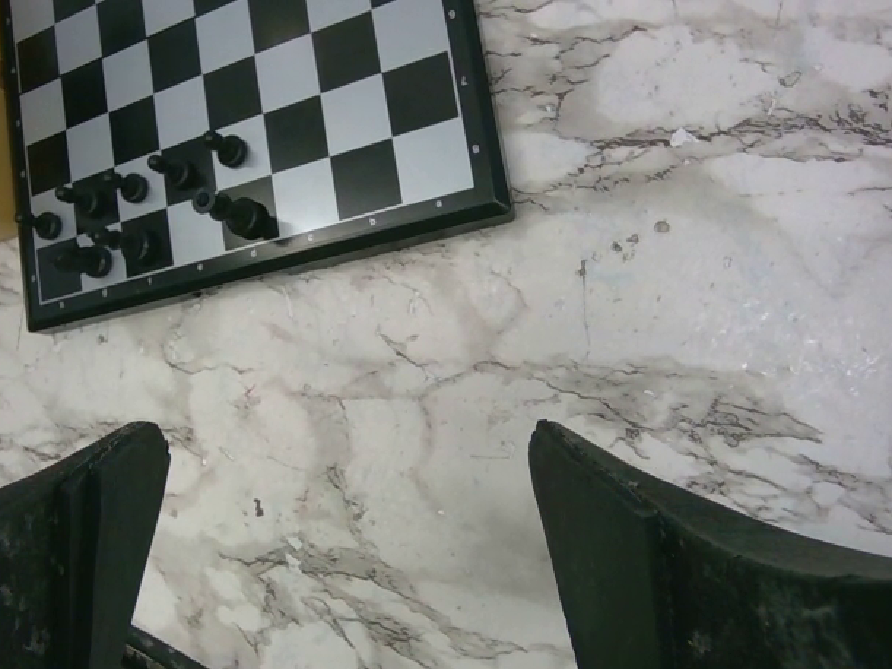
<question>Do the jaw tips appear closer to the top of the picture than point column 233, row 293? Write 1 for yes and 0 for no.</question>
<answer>0.</answer>
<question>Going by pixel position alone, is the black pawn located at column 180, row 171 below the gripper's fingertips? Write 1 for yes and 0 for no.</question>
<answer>0.</answer>
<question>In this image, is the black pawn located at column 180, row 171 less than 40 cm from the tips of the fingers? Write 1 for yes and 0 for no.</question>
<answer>1</answer>
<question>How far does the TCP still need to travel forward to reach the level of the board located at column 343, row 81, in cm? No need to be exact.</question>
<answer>21 cm.</answer>
